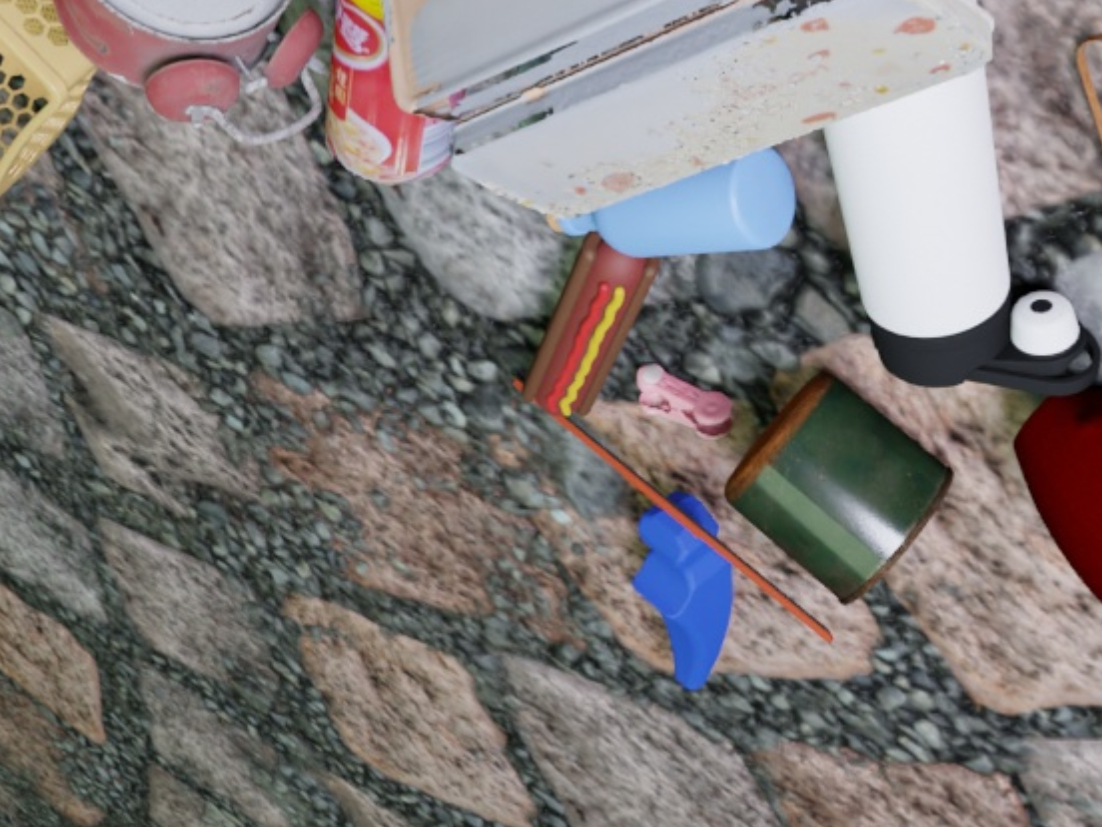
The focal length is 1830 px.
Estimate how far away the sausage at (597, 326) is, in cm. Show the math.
Opposite edges: (623, 253), (553, 415)
Real size ≈ 9.2 cm
Size in the image = sqrt((623 - 553)^2 + (415 - 253)^2) = 176 px
Depth = focal length * real size / size in the image = 1830 * 9.2 / 176 = 95.7 cm
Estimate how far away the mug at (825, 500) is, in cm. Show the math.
Opposite edges: (767, 425), (910, 544)
Real size ≈ 9.2 cm
Size in the image = sqrt((910 - 767)^2 + (544 - 425)^2) = 186 px
Depth = focal length * real size / size in the image = 1830 * 9.2 / 186 = 90.5 cm
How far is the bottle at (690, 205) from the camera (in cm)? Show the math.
Opposite edges: (560, 230), (781, 157)
Real size ≈ 11.0 cm
Size in the image = sqrt((781 - 560)^2 + (230 - 157)^2) = 233 px
Depth = focal length * real size / size in the image = 1830 * 11.0 / 233 = 86.4 cm
